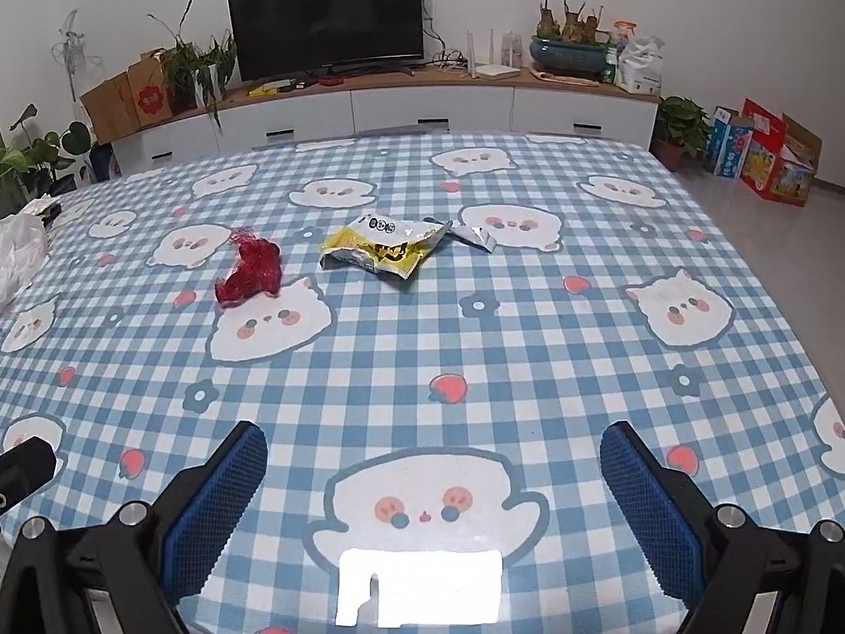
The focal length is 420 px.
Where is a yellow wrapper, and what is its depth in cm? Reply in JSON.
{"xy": [387, 248], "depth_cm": 33.1}
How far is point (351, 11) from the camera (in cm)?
117.7
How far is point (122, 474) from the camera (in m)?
0.204
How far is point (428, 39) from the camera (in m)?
1.328
